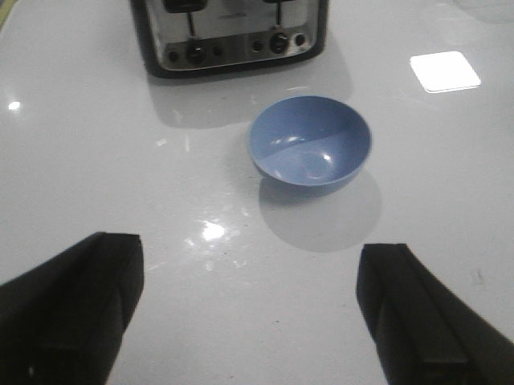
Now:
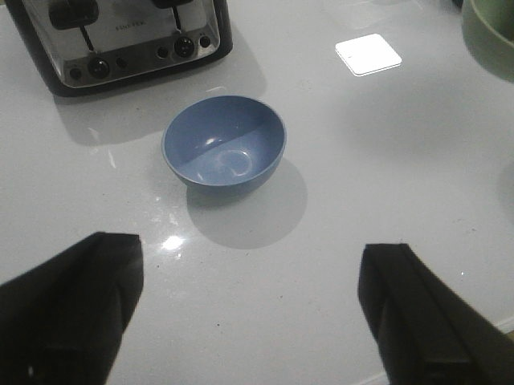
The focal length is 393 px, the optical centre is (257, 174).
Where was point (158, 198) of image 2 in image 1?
[232, 187]
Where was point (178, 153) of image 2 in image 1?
[259, 146]
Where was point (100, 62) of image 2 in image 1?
[198, 49]
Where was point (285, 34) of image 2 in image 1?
[381, 42]
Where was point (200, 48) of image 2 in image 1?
[294, 46]
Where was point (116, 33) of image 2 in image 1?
[218, 22]
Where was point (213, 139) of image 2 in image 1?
[295, 138]
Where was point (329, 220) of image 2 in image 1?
[405, 240]
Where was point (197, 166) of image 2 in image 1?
[275, 161]
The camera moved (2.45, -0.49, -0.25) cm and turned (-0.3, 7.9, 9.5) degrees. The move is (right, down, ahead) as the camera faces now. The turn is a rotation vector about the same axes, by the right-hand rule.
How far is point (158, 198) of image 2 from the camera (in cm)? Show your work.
Same point in image 1: (232, 187)
Lens distortion: small
Corrected for the turn = (232, 187) rotated by (0.3, -7.9, -9.5) degrees = (179, 194)
Parallax in x = 179 − 158 = 21 px
Pixels from centre = 179 − 257 = -78 px
Depth = (focal length × move right − pixels from centre × move ahead) / parallax = (393 × 2.45 − (-78) × (-0.25)) / 21 = (962.85 − 19.5) / 21 = 943.35 / 21 = 44.9 cm
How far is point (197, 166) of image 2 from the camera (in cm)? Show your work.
Same point in image 1: (275, 161)
Lens distortion: small
Corrected for the turn = (275, 161) rotated by (0.3, -7.9, -9.5) degrees = (218, 161)
Parallax in x = 218 − 197 = 21 px
Pixels from centre = 218 − 257 = -39 px
Depth = (focal length × move right − pixels from centre × move ahead) / parallax = (393 × 2.45 − (-39) × (-0.25)) / 21 = (962.85 − 9.75) / 21 = 953.1 / 21 = 45.4 cm
